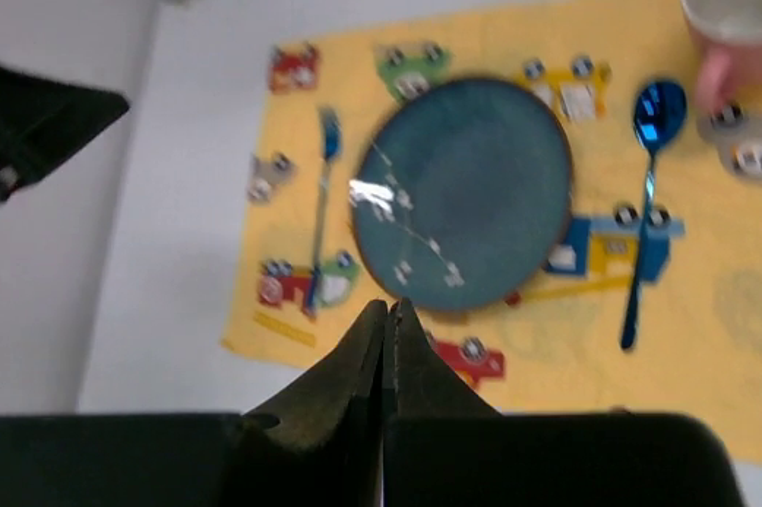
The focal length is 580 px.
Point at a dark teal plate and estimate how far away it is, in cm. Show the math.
Position in the image: (464, 215)
Endpoints: (461, 79), (461, 310)
Size in the image = 310 − 79 = 231 px
True size ≈ 20.7 cm
Distance = focal length × true size ÷ size in the image = 580 × 20.7 ÷ 231 = 52.0 cm
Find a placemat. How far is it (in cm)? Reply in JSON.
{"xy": [740, 348], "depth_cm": 39.6}
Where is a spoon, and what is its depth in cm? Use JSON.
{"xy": [660, 114], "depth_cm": 44.7}
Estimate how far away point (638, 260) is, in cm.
43.9
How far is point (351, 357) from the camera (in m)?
0.102
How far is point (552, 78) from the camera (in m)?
0.501
